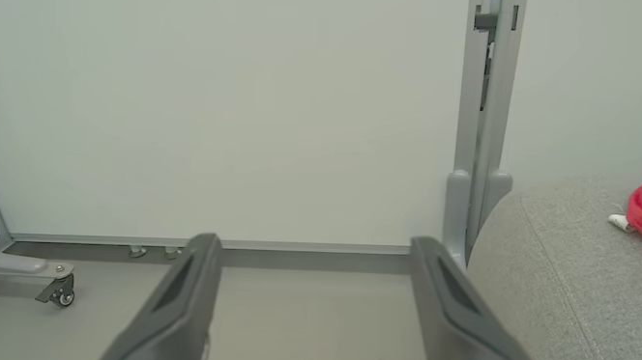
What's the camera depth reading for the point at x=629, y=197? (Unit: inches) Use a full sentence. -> Along the camera's viewing axis, the point at x=629, y=197 is 17.5 in out.
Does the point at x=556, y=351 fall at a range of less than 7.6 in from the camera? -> No.
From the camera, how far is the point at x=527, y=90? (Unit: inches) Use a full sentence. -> From the lens, the point at x=527, y=90 is about 30.0 in away.
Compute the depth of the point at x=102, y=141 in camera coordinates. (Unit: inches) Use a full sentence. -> The distance from the camera to the point at x=102, y=141 is 34.9 in.
